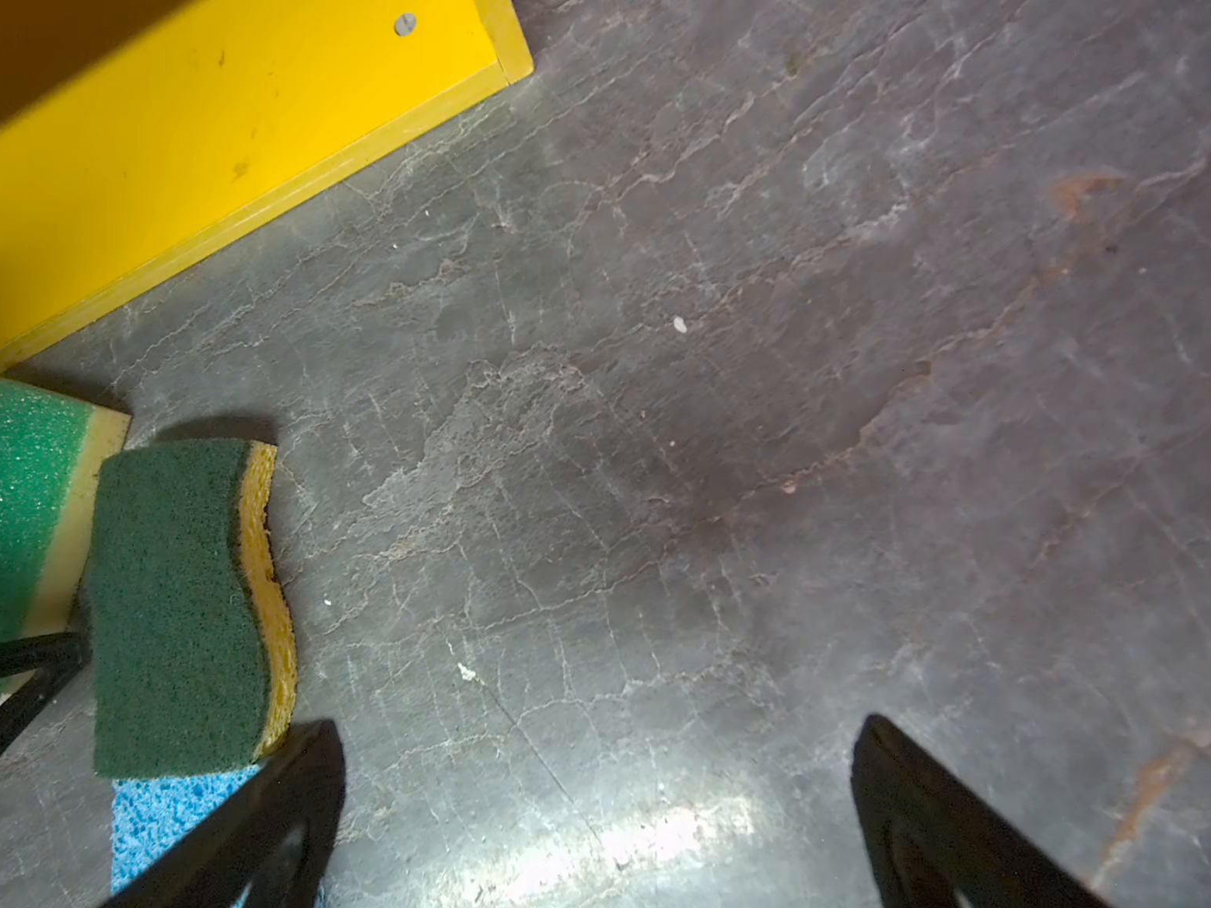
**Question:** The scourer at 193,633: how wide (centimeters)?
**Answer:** 7 centimeters

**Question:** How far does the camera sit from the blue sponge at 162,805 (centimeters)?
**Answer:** 19 centimeters

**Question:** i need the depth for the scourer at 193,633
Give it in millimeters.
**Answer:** 186 millimeters

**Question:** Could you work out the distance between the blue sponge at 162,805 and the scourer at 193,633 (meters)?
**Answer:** 0.06 meters

